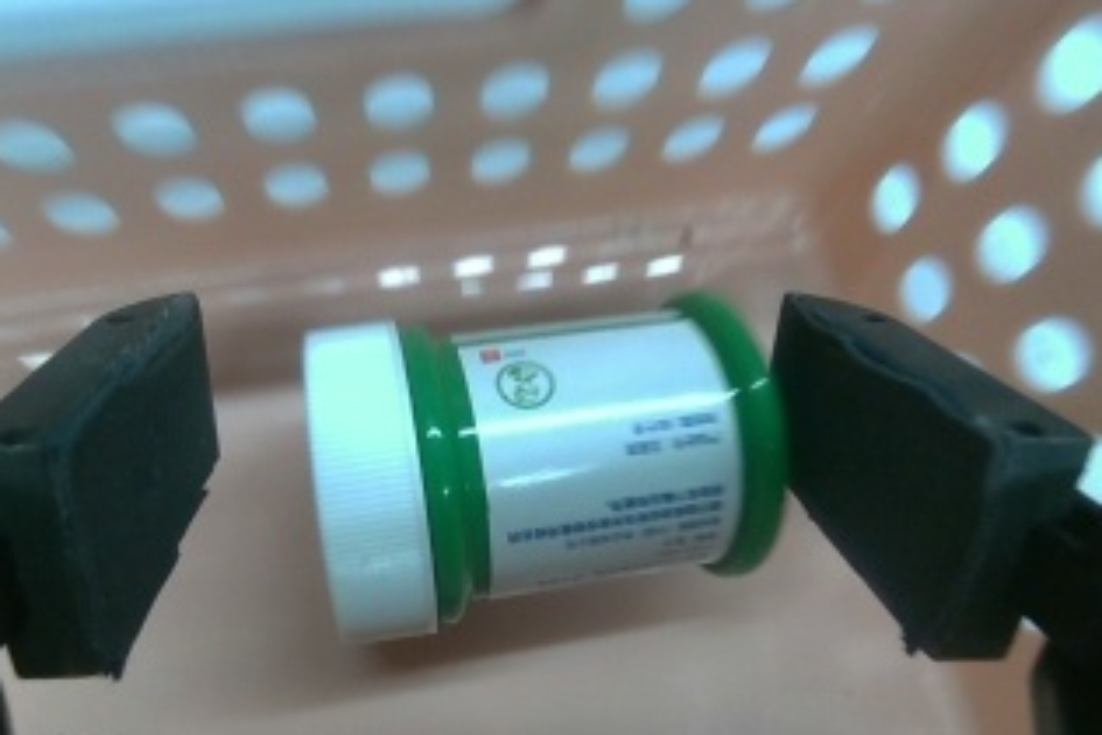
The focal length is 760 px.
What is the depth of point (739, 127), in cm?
11.3
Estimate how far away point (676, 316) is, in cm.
9.5
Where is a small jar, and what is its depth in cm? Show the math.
Position in the image: (547, 456)
Edge pixels: (317, 489), (782, 427)
Size in the image = sqrt((782 - 317)^2 + (489 - 427)^2) = 469 px
Physical size ≈ 5.3 cm
Distance from the camera = focal length * physical size / size in the image = 760 * 5.3 / 469 = 8.6 cm
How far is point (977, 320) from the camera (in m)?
0.104
